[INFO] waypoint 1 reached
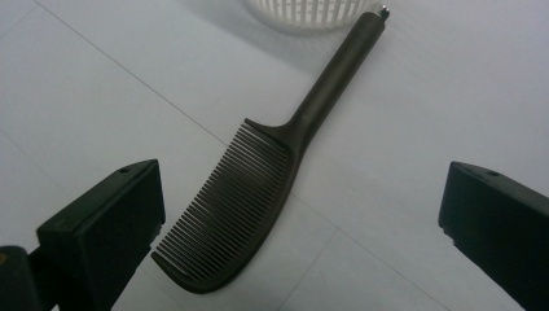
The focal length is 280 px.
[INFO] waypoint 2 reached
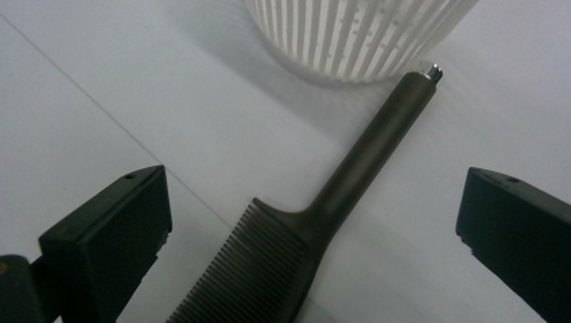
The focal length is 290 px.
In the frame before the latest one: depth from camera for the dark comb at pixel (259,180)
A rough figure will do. 0.18 m
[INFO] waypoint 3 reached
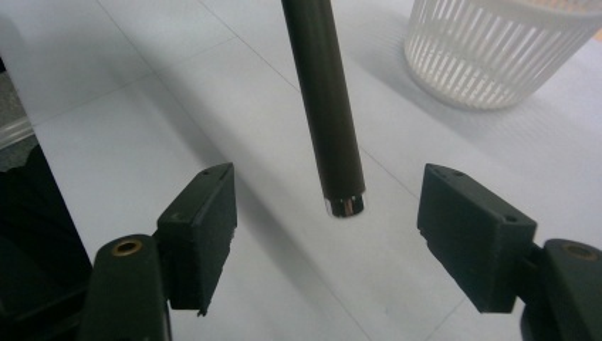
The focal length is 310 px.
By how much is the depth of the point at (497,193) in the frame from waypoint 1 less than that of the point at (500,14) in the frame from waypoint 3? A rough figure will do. 0.13 m
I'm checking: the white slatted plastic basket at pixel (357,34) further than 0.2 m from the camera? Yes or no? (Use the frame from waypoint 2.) no
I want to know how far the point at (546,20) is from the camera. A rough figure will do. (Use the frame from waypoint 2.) 0.18 m
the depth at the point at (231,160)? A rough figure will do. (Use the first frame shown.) 0.18 m
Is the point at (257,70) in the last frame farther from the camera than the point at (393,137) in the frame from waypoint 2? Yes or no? yes
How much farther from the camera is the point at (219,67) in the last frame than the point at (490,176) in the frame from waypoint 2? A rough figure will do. 0.21 m
